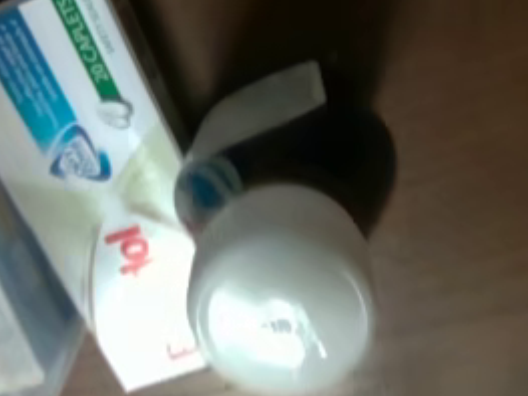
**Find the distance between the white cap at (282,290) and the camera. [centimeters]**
I'd estimate 9.8 cm.

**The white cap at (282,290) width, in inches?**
1.1 in

